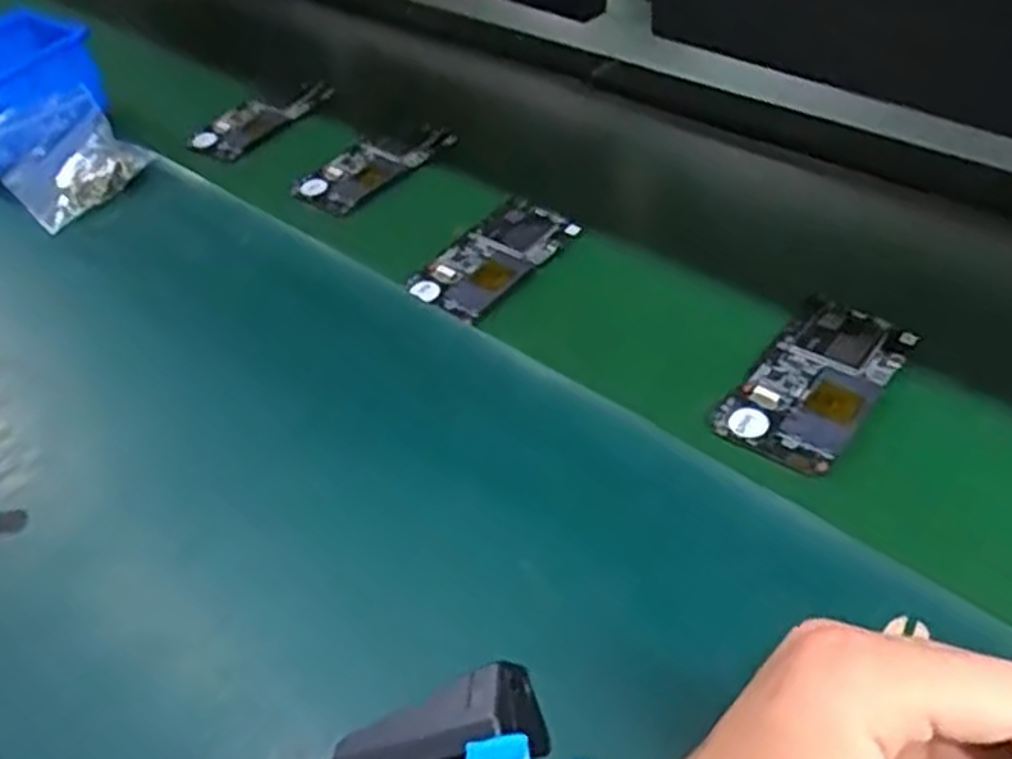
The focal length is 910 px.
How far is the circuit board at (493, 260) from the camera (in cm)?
60.5
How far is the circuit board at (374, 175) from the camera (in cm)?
70.4
